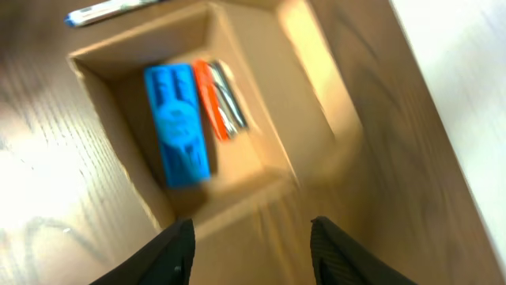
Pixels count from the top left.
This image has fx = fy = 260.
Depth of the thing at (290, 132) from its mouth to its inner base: 9.5 centimeters
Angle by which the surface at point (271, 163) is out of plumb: 1°
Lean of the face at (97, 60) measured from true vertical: 0°
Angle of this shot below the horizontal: 77°
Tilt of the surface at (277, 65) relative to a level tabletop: 40°
